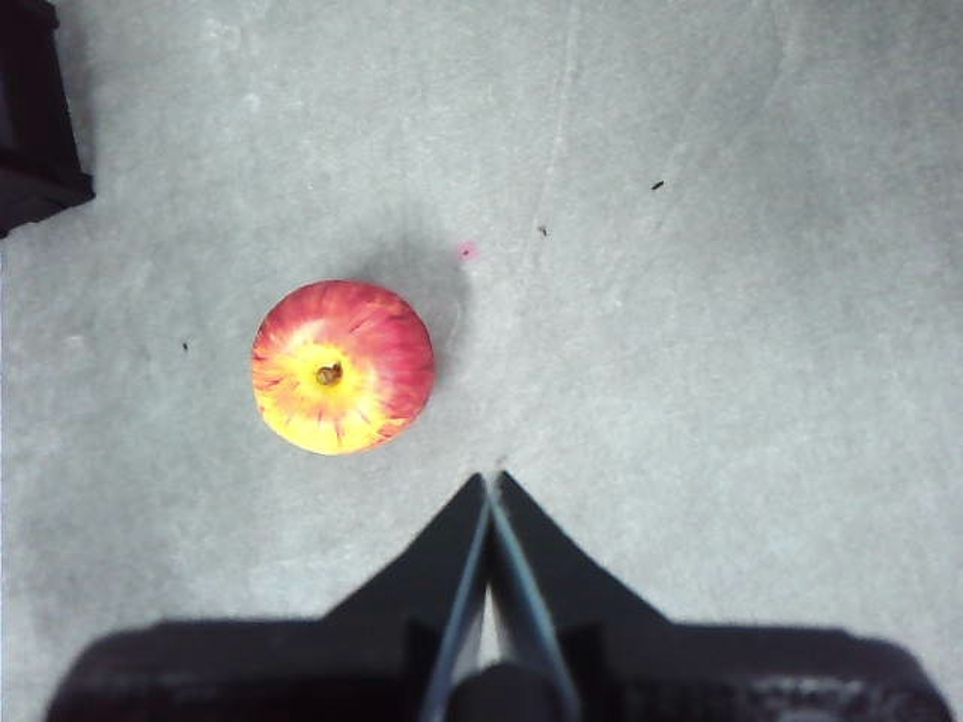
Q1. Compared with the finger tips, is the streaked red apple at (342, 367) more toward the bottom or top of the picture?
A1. top

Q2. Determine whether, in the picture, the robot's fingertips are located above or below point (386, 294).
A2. below

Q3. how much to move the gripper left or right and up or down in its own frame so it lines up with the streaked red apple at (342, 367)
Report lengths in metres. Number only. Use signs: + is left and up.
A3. 0.060, -0.029

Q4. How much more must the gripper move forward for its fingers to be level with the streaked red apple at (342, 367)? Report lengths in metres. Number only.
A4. 0.137

